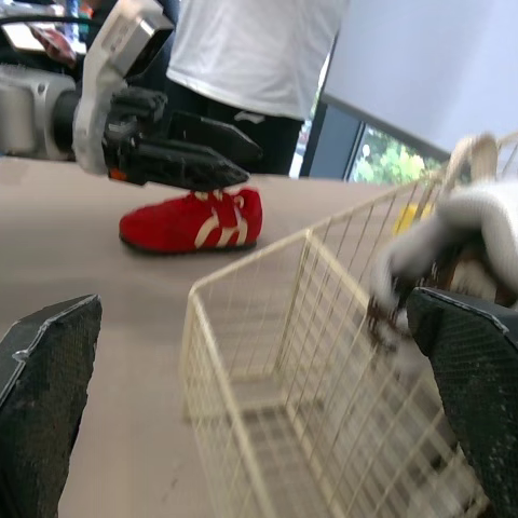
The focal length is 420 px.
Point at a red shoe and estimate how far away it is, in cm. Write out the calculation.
Pixel: (199, 221)
Edge pixels: (120, 227), (261, 218)
Apparent span = sqrt((261 - 120)**2 + (227 - 218)**2) = 141 px
True span ~ 14.8 cm
Distance from the camera = focal length * true span / apparent span = 420 * 14.8 / 141 = 44.1 cm
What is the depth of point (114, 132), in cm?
29.4
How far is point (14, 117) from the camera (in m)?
0.294
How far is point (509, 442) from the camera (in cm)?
6.9
